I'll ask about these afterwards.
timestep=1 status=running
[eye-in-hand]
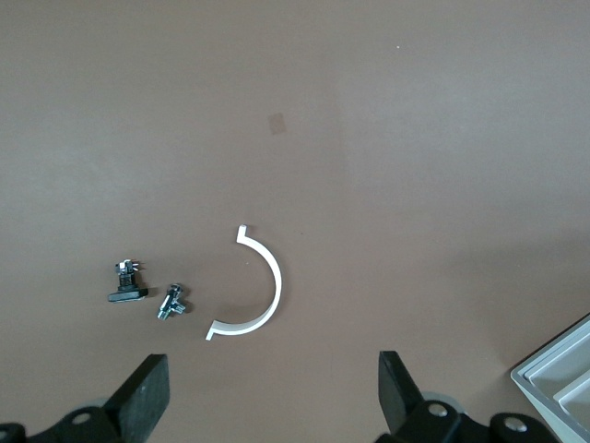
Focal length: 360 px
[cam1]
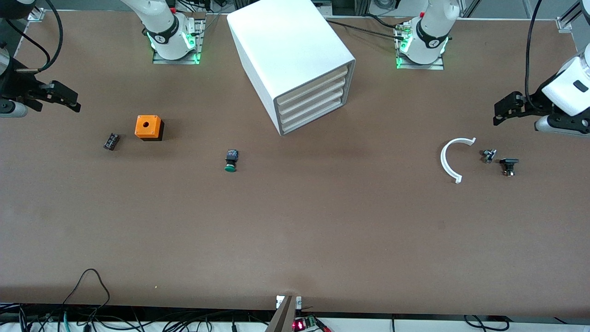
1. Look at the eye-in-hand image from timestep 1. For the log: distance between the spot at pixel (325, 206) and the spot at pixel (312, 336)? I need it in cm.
21.8 cm
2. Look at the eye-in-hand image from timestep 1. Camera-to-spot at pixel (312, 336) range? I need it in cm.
59.6 cm
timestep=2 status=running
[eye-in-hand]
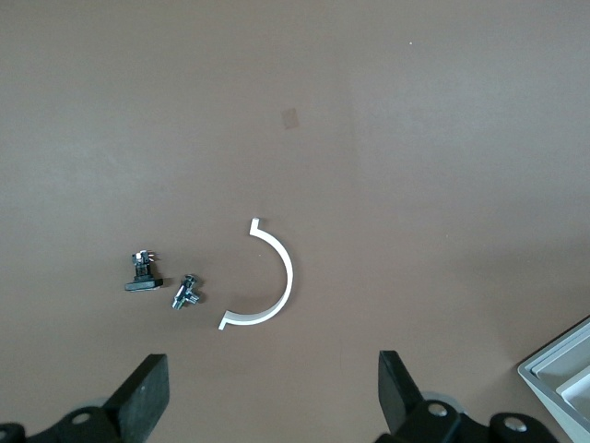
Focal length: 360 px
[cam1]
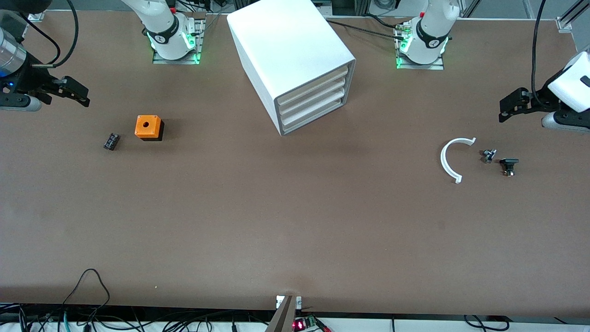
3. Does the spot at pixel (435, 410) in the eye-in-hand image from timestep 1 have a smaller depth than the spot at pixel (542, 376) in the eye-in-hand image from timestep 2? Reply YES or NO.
YES
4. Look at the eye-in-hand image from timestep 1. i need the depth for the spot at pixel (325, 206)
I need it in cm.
56.9 cm
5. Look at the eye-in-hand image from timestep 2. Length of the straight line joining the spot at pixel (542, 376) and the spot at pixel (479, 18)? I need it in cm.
57.1 cm
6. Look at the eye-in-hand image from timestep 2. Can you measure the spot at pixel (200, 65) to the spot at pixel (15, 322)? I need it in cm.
54.8 cm
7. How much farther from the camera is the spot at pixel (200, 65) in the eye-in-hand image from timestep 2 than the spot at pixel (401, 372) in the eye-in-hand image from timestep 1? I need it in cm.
42.7 cm
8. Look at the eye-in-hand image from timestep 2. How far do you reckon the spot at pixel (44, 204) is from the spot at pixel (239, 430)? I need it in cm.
51.9 cm
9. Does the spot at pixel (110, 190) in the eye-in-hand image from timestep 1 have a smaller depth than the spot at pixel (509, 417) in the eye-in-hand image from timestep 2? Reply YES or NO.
NO
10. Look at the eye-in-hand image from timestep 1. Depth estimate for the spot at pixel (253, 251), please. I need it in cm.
57.9 cm
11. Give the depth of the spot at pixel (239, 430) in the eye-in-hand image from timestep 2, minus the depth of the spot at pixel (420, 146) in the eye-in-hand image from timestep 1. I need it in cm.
8.5 cm
